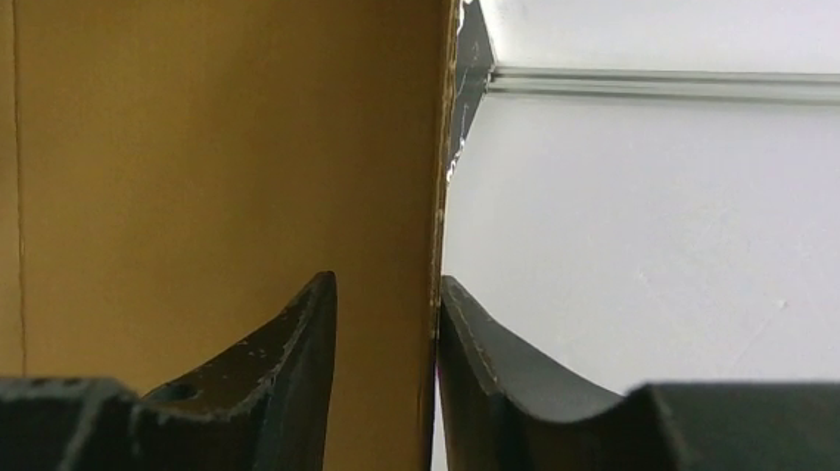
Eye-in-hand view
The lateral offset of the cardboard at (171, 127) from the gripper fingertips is 74 mm to the left.
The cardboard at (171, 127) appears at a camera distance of 198 mm.
